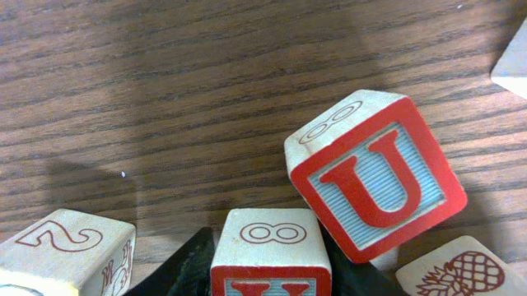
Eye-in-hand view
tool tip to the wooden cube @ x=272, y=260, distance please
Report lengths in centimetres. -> 2.8 centimetres.
